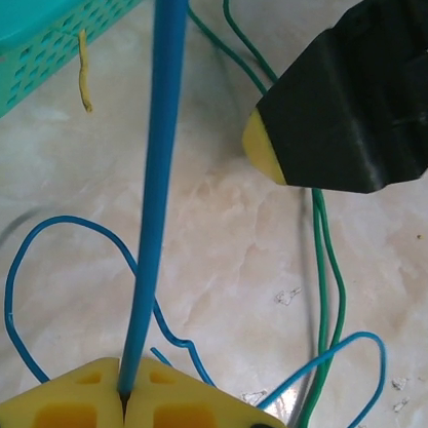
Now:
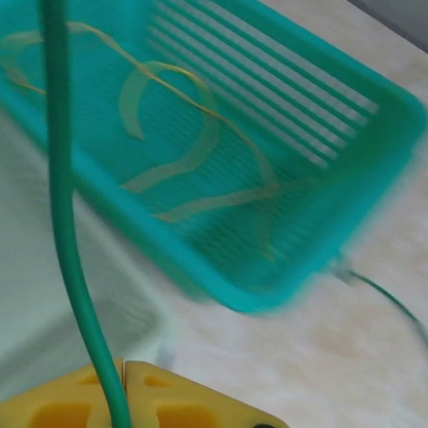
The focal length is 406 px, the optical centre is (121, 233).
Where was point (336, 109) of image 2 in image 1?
out of view
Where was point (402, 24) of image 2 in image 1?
out of view
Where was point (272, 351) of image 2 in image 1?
[96, 198]
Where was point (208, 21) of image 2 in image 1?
out of view
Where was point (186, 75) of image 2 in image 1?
out of view
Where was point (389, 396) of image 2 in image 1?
[273, 257]
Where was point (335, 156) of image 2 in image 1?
out of view
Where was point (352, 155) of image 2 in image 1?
out of view
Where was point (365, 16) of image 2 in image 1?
out of view
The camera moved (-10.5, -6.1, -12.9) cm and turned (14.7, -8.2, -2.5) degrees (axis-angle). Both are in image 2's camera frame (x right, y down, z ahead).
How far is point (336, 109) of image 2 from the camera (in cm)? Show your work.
In image 1: out of view, so can't triangulate
Estimated depth: about 36.5 cm
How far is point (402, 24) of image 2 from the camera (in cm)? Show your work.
In image 1: out of view, so can't triangulate
Estimated depth: about 61.7 cm
